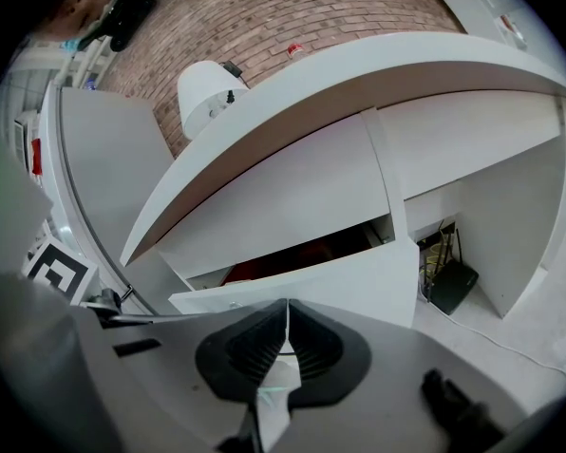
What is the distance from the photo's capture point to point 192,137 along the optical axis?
13.09 inches

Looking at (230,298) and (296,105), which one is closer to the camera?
(296,105)

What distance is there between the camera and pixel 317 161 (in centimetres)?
9.4

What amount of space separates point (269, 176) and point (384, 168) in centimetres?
8.4

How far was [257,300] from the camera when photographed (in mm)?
121

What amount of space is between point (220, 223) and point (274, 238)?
5.6 centimetres

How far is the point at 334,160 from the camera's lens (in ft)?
0.297

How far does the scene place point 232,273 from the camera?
11.48 inches

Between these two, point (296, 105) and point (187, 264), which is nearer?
point (296, 105)

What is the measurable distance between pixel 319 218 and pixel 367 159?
0.057 m

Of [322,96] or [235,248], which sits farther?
[235,248]

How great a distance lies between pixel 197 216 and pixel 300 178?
113mm

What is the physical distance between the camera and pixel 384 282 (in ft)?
0.287

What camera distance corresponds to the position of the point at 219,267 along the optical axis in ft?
0.560

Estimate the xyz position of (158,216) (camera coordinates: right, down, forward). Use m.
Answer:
(-0.073, -0.006, 0.069)

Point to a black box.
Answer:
[453,283]

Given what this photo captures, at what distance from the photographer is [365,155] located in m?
0.084

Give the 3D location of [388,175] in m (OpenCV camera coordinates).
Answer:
(0.076, -0.037, 0.086)
